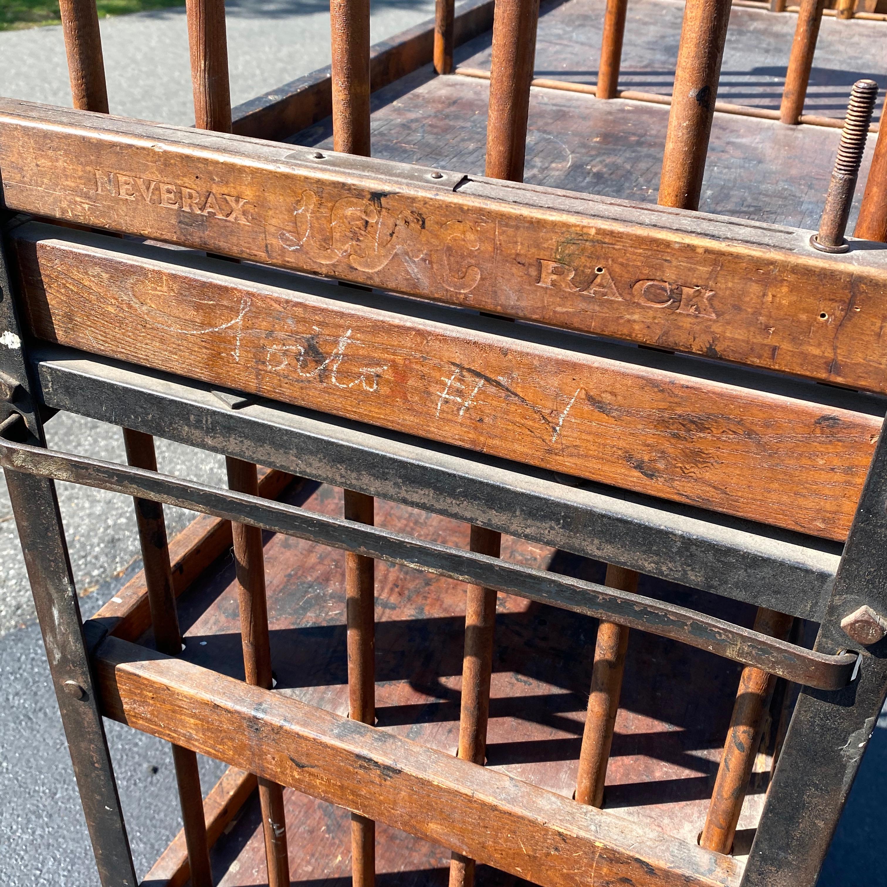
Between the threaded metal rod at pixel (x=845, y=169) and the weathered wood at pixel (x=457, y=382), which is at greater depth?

weathered wood

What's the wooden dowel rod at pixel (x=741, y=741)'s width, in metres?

0.021

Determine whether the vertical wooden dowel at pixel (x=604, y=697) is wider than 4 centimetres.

No

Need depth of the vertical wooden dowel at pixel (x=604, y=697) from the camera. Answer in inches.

37.5

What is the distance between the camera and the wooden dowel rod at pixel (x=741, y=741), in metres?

0.934

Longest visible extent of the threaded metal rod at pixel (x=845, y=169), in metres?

0.091

